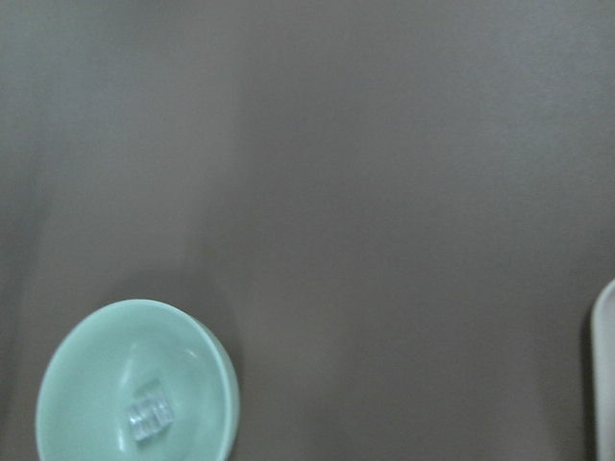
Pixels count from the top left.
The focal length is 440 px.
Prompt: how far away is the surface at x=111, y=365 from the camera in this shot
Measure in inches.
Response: 12.4 in

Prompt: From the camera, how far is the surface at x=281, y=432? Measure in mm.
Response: 297 mm

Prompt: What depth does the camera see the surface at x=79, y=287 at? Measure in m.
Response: 0.364 m

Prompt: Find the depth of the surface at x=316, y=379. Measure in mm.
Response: 298 mm

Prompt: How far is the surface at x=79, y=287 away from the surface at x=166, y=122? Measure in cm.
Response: 15.5 cm

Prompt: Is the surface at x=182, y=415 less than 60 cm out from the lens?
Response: yes

